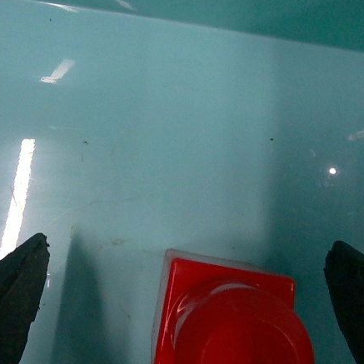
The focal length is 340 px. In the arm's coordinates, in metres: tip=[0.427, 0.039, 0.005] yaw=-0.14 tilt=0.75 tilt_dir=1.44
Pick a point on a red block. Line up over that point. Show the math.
Red block: pixel (229, 315)
Where the gripper would land: (186, 247)
Error right in the image: about 0.007 m
Error up in the image: about -0.014 m
Image right, in the arm's axes = (cos(yaw), sin(yaw)) = (cos(-0.14), sin(-0.14)) = (0.990, -0.140)
Image up, in the arm's axes = (-sin(yaw), cos(yaw)) = (0.140, 0.990)
Move = error right * image right + error up * image up = 0.007 * (0.990, -0.140) + (-0.014) * (0.140, 0.990) = (0.005, -0.015) m
Goal = tip + move = (0.427, 0.039) + (0.005, -0.015) = (0.432, 0.024) m
Length of the move = sqrt(0.005^2 + (-0.015)^2) = 0.016 m
Lined up to begin with (within 0.02 m)? 0.016 < 0.02, so yes
